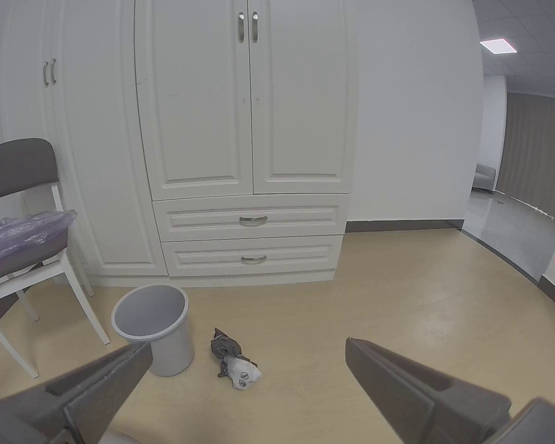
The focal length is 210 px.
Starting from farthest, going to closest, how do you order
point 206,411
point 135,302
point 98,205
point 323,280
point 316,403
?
1. point 323,280
2. point 98,205
3. point 135,302
4. point 316,403
5. point 206,411

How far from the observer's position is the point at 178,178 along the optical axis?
2.352 ft

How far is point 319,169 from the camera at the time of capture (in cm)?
79.9

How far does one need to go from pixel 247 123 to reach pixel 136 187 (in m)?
0.484

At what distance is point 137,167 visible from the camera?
0.669m

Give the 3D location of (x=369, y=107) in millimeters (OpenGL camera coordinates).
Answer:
(617, 743, -1264)

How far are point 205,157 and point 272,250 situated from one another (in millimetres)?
462

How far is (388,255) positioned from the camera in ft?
4.270

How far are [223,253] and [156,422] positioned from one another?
661mm

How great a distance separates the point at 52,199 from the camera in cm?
61.4

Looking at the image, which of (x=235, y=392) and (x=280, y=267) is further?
(x=280, y=267)

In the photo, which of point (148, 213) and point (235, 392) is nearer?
point (235, 392)

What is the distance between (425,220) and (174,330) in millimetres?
2007

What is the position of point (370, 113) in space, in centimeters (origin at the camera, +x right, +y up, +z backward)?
(62.1, 71.2, -127.8)

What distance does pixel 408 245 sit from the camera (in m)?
1.438

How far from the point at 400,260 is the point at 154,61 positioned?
5.184 ft

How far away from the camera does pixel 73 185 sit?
62.5 centimetres

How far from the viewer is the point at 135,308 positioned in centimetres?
53.7

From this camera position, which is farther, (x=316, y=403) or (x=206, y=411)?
(x=316, y=403)

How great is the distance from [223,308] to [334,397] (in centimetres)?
53.9

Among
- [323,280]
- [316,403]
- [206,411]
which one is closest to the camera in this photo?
[206,411]

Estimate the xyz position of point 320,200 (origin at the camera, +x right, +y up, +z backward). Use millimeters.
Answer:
(172, 87, -844)

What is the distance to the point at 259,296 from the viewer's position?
0.904 metres
